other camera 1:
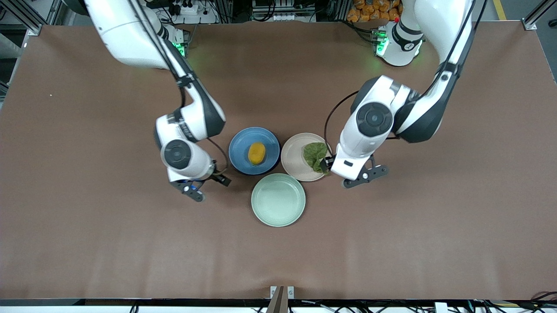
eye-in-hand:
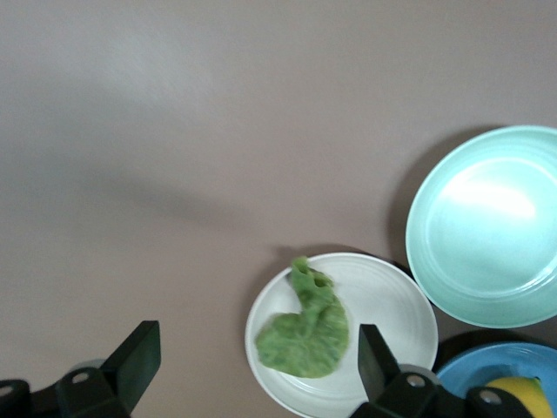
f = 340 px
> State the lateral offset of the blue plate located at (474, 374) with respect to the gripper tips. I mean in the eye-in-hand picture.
right by 22 cm
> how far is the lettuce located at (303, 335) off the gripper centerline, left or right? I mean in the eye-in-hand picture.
right by 3 cm
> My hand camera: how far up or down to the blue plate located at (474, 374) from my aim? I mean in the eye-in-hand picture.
down by 13 cm
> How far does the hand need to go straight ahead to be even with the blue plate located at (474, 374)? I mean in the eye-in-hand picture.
roughly 19 cm
